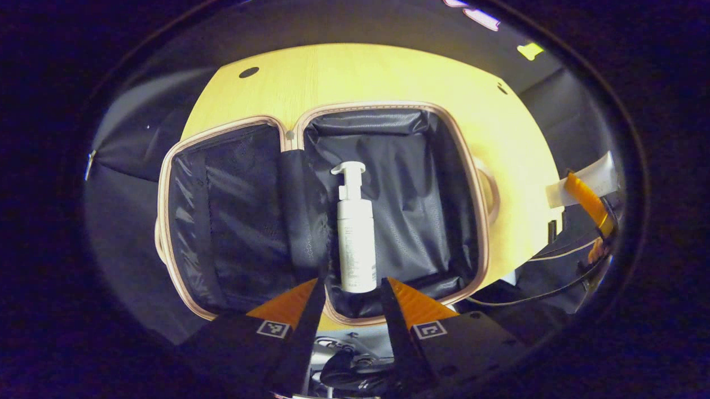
Prompt: Report the depth value at the white pump bottle at pixel column 355, row 232.
a: 33.5cm b: 20.9cm
Response: b

Prompt: Does the open pink-trimmed black-lined suitcase at pixel column 388, row 106 sit beyond the 30cm mark from the camera?
a: Yes b: No
Response: b

Prompt: Straight-line distance, the open pink-trimmed black-lined suitcase at pixel column 388, row 106 to the white pump bottle at pixel column 355, row 232?
a: 20.5cm b: 32.6cm
Response: a

Prompt: With the surface at column 364, row 173 as zero, what's the depth of the surface at column 473, row 151?
a: 2.1cm b: 3.4cm c: 5.3cm
Response: c

